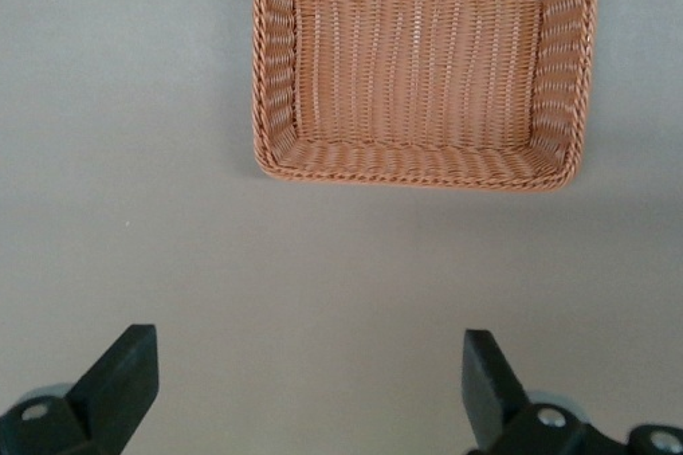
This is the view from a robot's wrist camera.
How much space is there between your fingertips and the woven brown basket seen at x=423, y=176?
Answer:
approximately 40.9 centimeters
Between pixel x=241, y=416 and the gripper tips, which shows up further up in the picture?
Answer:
the gripper tips
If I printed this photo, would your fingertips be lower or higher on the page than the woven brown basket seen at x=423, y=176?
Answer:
lower
